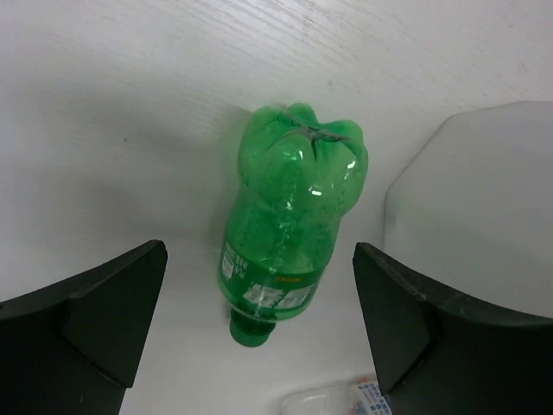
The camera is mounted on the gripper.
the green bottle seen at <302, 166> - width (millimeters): 55
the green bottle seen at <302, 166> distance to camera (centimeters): 14.4
